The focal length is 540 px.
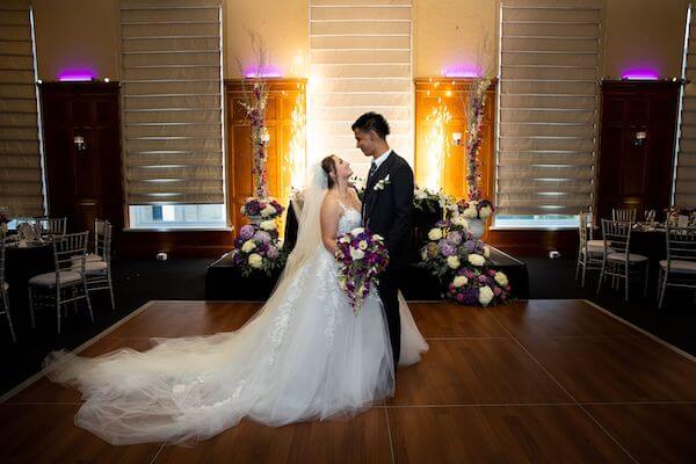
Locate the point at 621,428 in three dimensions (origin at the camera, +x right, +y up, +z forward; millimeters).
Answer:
(1555, -1119, 3096)

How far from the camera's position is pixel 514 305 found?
231 inches

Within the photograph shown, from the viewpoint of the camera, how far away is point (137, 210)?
10172 mm

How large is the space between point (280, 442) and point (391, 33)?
7505 millimetres

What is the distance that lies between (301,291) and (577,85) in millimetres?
7452

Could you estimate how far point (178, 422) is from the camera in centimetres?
304

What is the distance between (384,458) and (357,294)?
1.00 m

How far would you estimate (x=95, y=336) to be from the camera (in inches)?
189

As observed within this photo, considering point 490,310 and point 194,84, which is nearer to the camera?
point 490,310

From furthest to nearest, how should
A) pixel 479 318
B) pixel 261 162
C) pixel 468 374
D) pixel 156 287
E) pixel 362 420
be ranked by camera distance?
pixel 261 162
pixel 156 287
pixel 479 318
pixel 468 374
pixel 362 420

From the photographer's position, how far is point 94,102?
9094 millimetres

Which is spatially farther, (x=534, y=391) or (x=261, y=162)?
(x=261, y=162)

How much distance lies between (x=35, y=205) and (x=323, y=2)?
595cm

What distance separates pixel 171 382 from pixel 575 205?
784 centimetres

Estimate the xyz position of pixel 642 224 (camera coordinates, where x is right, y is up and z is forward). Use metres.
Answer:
(3.69, 0.09, 6.83)

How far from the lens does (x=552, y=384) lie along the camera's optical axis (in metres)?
3.72

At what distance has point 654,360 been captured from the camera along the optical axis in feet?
13.8

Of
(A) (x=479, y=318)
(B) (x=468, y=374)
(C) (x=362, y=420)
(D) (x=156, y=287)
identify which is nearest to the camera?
(C) (x=362, y=420)

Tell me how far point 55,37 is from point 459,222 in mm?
7484

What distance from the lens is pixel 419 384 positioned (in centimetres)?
372

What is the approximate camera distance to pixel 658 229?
6574 mm

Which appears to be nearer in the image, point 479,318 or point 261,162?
point 479,318

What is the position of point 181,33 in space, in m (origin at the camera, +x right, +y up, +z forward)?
(-2.76, 3.30, 9.02)
